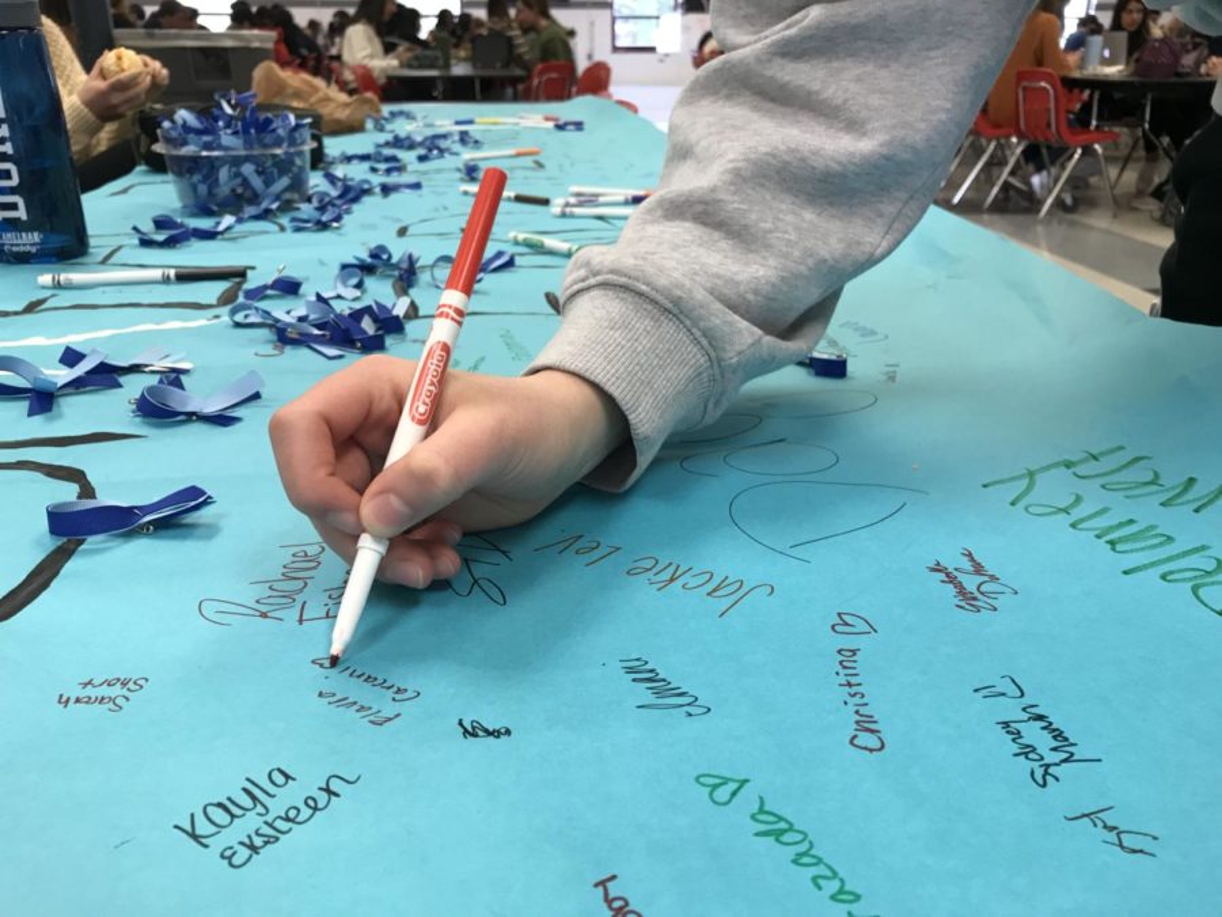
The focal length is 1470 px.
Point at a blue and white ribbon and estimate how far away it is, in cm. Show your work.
Position in the image: (120, 514)
Endpoints: (46, 525), (211, 500)
Apparent span = sqrt((211 - 46)^2 + (525 - 500)^2) = 167 px
True span ≈ 6.8 cm
Distance from the camera = focal length * true span / apparent span = 1470 * 6.8 / 167 = 59.9 cm
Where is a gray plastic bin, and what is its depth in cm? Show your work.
Position in the image: (201, 59)
Endpoints: (116, 45), (269, 60)
Apparent span = sqrt((269 - 116)^2 + (60 - 45)^2) = 154 px
True span ≈ 19.4 cm
Distance from the camera = focal length * true span / apparent span = 1470 * 19.4 / 154 = 185.2 cm
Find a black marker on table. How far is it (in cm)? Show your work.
Position in the image: (139, 277)
Endpoints: (38, 280), (245, 272)
Apparent span = sqrt((245 - 38)^2 + (280 - 272)^2) = 207 px
True span ≈ 13.0 cm
Distance from the camera = focal length * true span / apparent span = 1470 * 13.0 / 207 = 92.3 cm
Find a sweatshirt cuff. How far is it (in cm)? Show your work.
Position in the image: (633, 368)
Endpoints: (598, 284), (660, 444)
Apparent span = sqrt((660 - 598)^2 + (444 - 284)^2) = 172 px
True span ≈ 7.2 cm
Distance from the camera = focal length * true span / apparent span = 1470 * 7.2 / 172 = 61.5 cm
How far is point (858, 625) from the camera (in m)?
0.55
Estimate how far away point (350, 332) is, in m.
0.81
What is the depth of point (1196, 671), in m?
0.52
